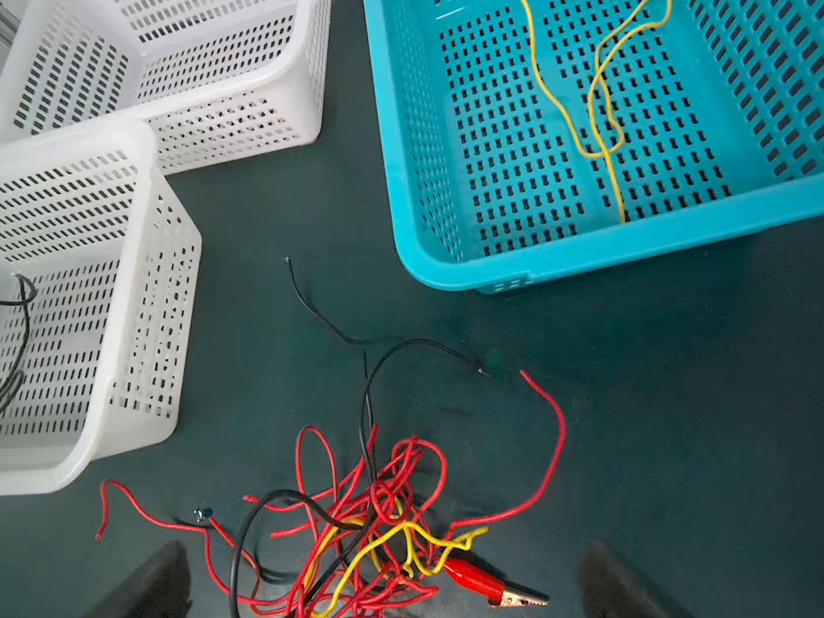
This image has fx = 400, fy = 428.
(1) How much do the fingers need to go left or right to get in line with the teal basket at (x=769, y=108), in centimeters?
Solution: 24.6 centimeters right or so.
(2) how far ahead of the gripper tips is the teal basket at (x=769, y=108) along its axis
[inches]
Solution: 8.6 inches forward.
